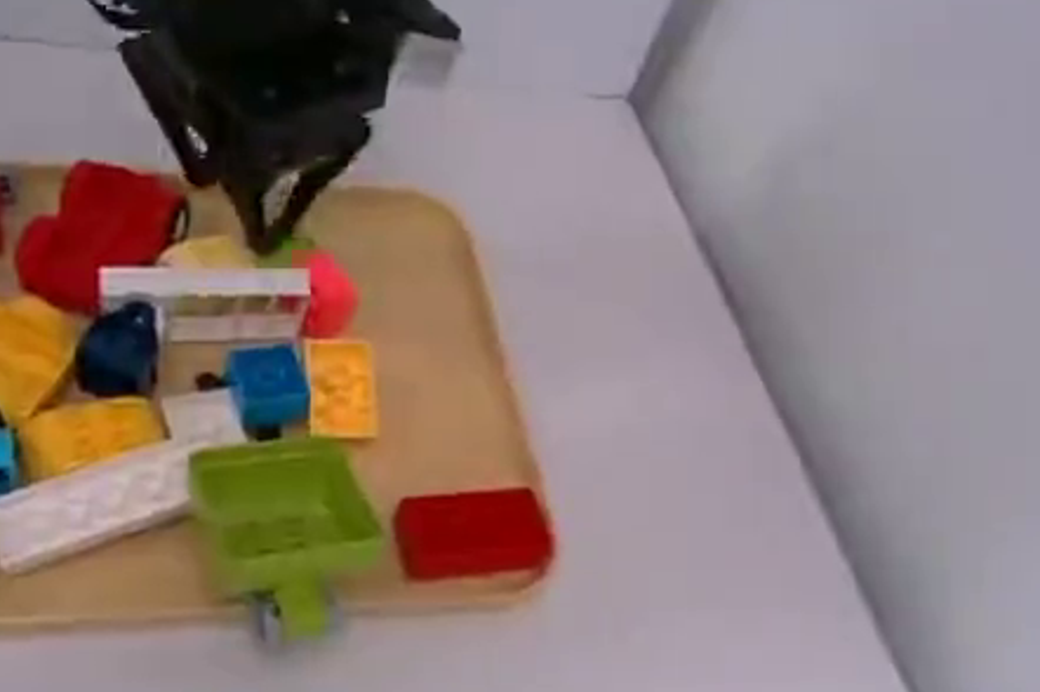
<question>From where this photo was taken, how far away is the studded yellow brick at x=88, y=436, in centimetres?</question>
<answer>39.5 centimetres</answer>
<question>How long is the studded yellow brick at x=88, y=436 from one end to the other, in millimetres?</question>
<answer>58 millimetres</answer>
